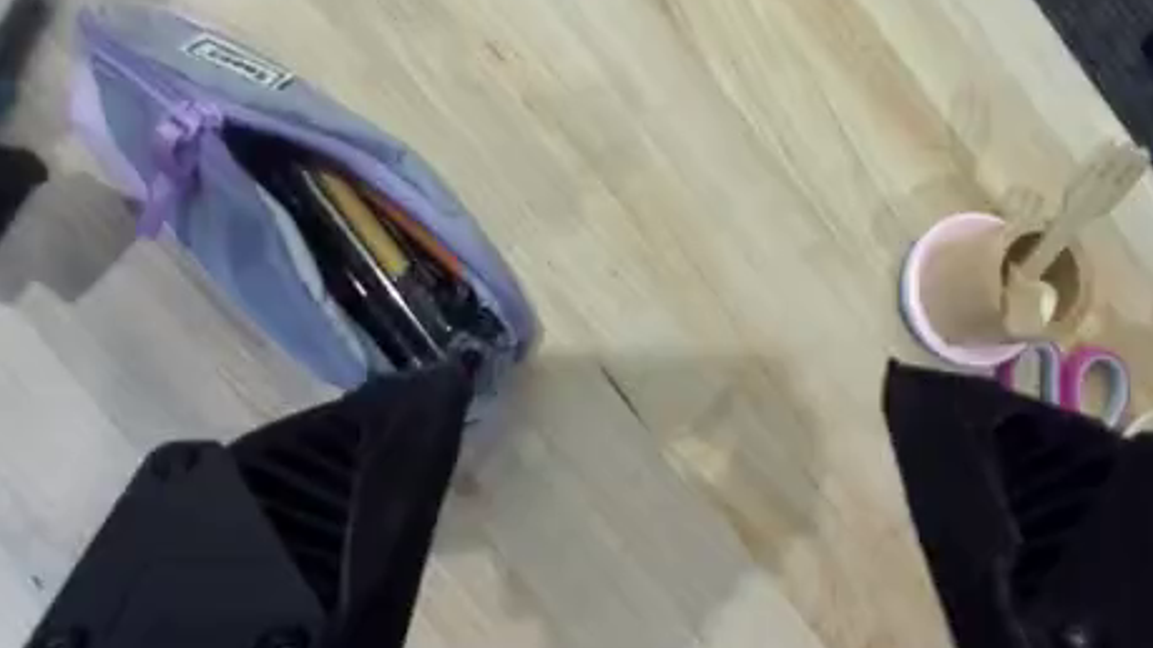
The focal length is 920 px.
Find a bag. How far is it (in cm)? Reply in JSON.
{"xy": [320, 222], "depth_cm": 39.3}
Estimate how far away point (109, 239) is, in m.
0.407
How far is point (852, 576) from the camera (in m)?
0.469
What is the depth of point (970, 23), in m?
0.501
